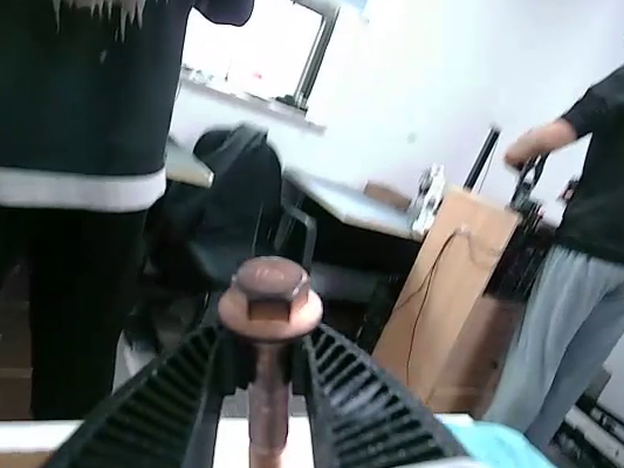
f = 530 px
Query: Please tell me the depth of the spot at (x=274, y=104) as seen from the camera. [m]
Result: The spot at (x=274, y=104) sits about 2.19 m away.
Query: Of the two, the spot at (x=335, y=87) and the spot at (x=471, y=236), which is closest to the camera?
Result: The spot at (x=471, y=236).
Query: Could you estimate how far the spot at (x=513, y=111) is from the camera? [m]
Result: It's about 2.72 m away.
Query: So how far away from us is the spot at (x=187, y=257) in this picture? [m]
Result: I'd estimate 1.75 m.
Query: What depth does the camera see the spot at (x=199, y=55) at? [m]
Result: Looks like 2.02 m.
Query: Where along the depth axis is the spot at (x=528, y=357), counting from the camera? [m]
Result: That's 1.65 m.
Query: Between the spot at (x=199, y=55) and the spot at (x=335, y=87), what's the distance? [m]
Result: Approximately 0.60 m.
